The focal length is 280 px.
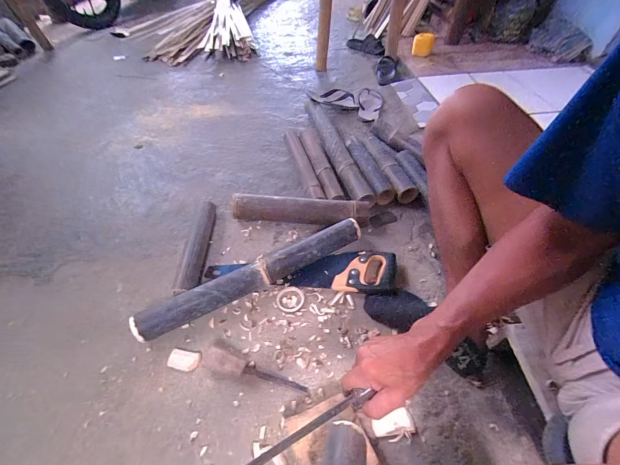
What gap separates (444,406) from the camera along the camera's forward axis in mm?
500

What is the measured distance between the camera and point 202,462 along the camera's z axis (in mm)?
458

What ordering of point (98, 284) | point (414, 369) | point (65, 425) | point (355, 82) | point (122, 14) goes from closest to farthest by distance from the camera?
1. point (414, 369)
2. point (65, 425)
3. point (98, 284)
4. point (355, 82)
5. point (122, 14)

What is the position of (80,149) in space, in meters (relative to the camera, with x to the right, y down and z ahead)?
(-0.890, -0.322, 1.088)

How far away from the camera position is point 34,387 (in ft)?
1.793

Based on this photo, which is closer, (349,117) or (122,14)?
(349,117)

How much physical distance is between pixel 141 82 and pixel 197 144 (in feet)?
2.045

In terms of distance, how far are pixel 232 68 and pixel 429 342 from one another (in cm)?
158.6

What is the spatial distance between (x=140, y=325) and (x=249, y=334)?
21.6cm

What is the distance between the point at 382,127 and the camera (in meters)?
1.050

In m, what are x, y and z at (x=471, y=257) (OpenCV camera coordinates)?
(0.257, 0.040, 0.444)

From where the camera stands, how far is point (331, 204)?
29.64 inches

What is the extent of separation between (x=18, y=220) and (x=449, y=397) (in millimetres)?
1233

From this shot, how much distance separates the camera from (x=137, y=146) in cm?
107.0

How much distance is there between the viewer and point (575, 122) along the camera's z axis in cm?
23.9

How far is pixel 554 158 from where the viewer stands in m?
0.259

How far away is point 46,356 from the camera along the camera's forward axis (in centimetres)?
58.4

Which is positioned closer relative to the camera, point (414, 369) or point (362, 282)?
point (414, 369)

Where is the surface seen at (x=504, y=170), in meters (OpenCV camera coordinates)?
(0.286, -0.091, 0.411)

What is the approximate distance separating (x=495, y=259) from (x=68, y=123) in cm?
159.1

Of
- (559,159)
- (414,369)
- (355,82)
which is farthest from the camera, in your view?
(355,82)

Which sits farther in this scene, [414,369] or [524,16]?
[524,16]

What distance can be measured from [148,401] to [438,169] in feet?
2.143
